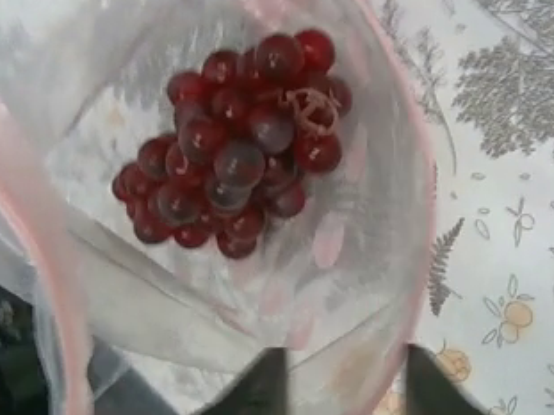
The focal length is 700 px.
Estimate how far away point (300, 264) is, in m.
0.363
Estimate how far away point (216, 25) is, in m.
0.376
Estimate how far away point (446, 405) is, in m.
0.107
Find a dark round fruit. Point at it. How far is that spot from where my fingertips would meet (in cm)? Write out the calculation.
Where the fingertips would meet: pixel (345, 363), depth ~ 14.9 cm
Dark round fruit: pixel (277, 52), depth ~ 28.8 cm
Ahead = object depth - fingertip depth = 28.8 - 14.9 = 13.9 cm
Right of the fingertips ~ -2.9 cm
Down from the fingertips ~ -11.0 cm
Distance = sqrt(ahead**2 + right**2 + down**2) = sqrt(13.9**2 + (-2.9)**2 + (-11.0)**2) = 18.0 cm
